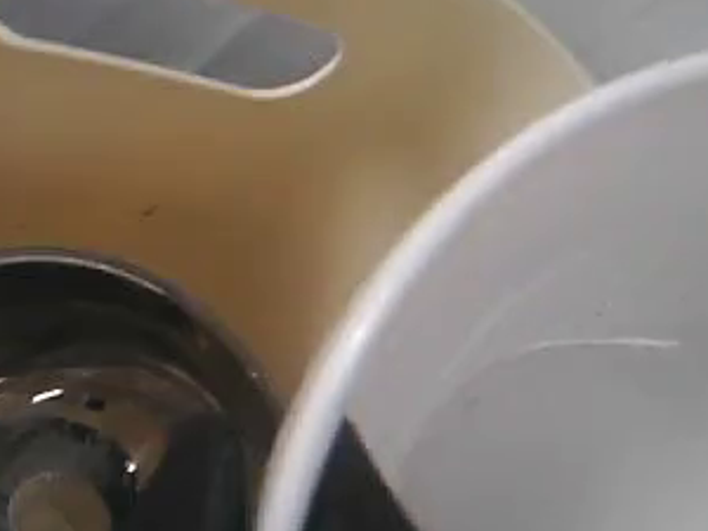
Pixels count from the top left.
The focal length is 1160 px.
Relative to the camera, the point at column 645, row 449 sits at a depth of 6.4 inches.
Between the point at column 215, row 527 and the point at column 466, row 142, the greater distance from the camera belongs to the point at column 466, row 142.
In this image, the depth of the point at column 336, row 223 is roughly 11.0 inches.
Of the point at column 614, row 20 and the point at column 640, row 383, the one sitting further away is the point at column 614, row 20.
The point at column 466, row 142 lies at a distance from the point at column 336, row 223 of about 1.6 inches.
